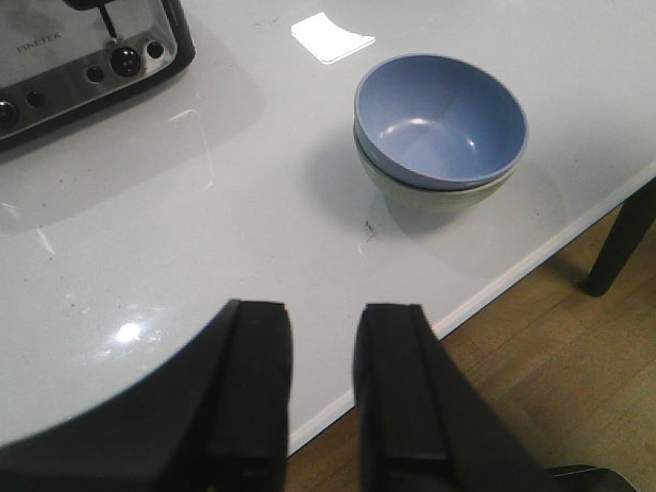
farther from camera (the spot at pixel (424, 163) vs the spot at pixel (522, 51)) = the spot at pixel (522, 51)
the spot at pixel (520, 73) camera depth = 0.519 m
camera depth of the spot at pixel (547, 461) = 1.034 m
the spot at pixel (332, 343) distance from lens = 0.373 m
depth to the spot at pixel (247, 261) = 0.412 m
